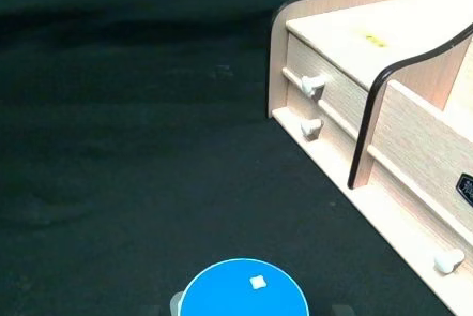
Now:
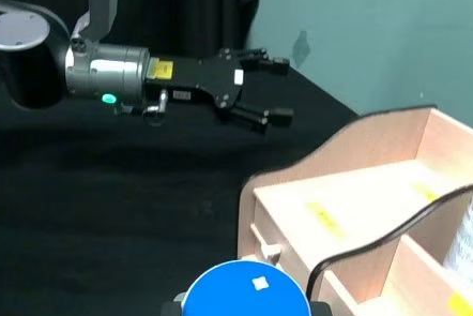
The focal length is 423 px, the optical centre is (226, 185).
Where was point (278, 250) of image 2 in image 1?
[321, 81]
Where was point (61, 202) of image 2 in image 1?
[63, 78]
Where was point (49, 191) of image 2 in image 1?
[47, 68]
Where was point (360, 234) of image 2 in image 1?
[416, 51]
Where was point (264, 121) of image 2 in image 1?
out of view
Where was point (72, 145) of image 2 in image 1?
[63, 24]
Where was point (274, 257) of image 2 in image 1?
[316, 91]
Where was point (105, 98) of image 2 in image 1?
out of view
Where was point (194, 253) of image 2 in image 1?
[219, 112]
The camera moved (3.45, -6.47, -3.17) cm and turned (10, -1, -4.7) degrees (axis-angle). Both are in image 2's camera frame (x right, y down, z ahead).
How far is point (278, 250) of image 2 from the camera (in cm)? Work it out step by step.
Match in image 1: (321, 81)
Lens distortion: small
Corrected for the turn = (321, 81) rotated by (-10, 1, 4.7) degrees = (331, 165)
Disparity in y = 165 - 250 = -85 px
Pixels from centre = 165 - 185 = -20 px
Depth = (focal length × move down - pixels from centre × move ahead) / disparity = (423 × (-6.47) - (-20) × (-3.17)) / (-85) = (-2736.81 - 63.4) / (-85) = -2800.21 / (-85) = 32.9 cm
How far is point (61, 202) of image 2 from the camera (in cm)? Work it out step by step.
Match in image 1: (63, 78)
Lens distortion: small
Corrected for the turn = (63, 78) rotated by (-10, 1, 4.7) degrees = (82, 142)
Disparity in y = 142 - 202 = -60 px
Pixels from centre = 142 - 185 = -43 px
Depth = (focal length × move down - pixels from centre × move ahead) / disparity = (423 × (-6.47) - (-43) × (-3.17)) / (-60) = (-2736.81 - 136.31) / (-60) = -2873.12 / (-60) = 47.9 cm
